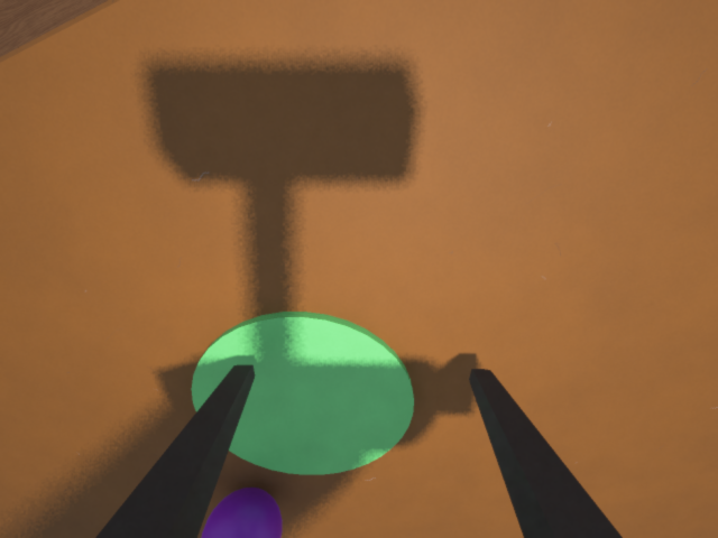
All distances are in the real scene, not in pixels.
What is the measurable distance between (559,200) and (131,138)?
0.140 meters

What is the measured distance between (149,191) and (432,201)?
0.312ft

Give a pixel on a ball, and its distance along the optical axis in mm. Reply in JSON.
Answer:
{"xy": [245, 516], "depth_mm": 151}

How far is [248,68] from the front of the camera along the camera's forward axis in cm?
8.8

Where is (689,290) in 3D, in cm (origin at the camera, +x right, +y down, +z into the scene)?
(12.8, 0.8, 11.9)

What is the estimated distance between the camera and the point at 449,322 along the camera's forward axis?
126 mm

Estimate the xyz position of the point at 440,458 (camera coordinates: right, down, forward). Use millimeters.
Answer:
(44, 102, 164)

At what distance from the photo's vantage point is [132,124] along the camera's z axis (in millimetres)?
94

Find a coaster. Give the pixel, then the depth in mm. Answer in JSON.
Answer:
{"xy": [311, 392], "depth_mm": 138}

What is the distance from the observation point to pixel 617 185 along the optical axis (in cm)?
10.2

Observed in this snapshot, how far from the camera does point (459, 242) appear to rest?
0.363ft

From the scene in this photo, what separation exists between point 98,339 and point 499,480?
214mm

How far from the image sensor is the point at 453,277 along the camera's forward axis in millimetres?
117

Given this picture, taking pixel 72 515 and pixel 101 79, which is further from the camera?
pixel 72 515

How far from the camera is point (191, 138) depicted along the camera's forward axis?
0.096 metres

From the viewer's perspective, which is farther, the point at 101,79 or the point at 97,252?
the point at 97,252

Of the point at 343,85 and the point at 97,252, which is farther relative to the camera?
the point at 97,252

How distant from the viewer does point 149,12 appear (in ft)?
0.270

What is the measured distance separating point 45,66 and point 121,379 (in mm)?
122
